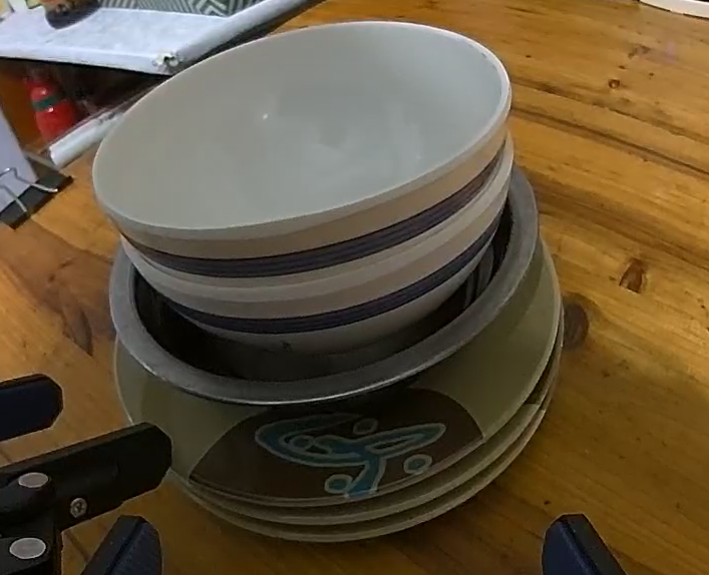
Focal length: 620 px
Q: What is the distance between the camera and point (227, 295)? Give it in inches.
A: 5.3 inches
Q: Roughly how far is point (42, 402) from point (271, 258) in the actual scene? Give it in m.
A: 0.111 meters
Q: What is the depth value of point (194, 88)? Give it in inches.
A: 7.4 inches
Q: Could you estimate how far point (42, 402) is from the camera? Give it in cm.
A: 18.4 centimeters
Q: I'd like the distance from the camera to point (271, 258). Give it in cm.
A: 12.7 centimeters
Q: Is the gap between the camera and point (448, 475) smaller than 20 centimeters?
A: yes
